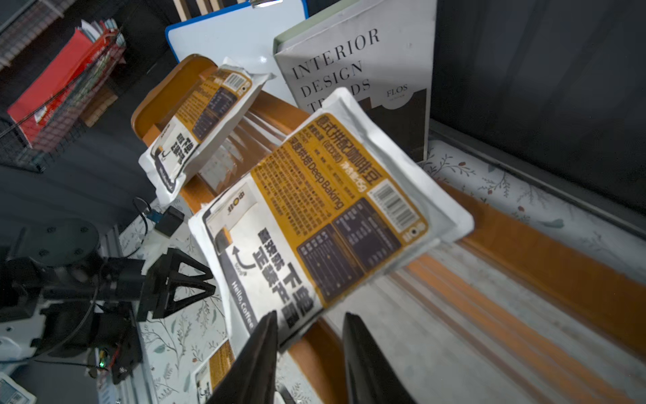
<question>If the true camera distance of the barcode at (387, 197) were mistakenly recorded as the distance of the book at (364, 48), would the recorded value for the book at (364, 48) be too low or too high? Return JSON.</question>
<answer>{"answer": "too low"}</answer>
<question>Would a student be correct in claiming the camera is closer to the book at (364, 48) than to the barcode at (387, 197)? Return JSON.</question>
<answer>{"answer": "no"}</answer>
